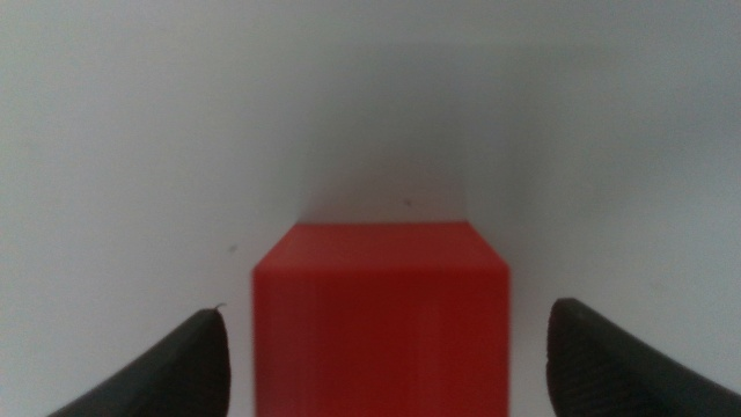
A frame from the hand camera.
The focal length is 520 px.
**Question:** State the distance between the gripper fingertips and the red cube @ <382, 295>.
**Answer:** About 1.4 centimeters straight-line.

